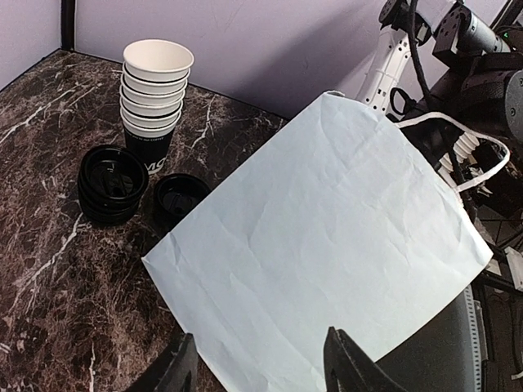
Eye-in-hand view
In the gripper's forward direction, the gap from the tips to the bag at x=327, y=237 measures 4 in.
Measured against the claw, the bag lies right.
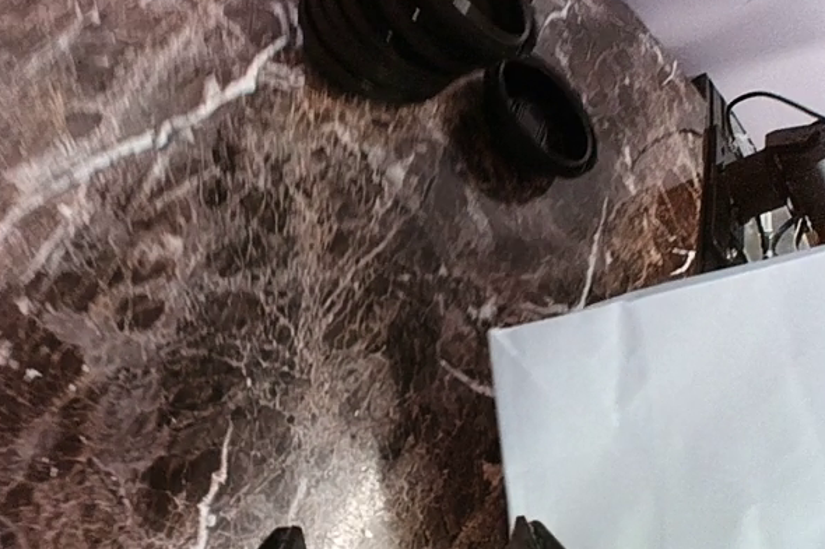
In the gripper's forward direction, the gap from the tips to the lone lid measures 10 in.
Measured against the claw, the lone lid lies right.
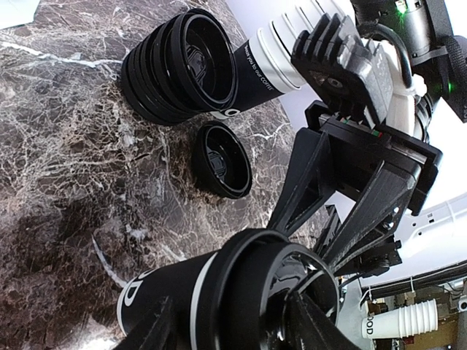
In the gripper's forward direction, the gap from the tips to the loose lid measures 8 in.
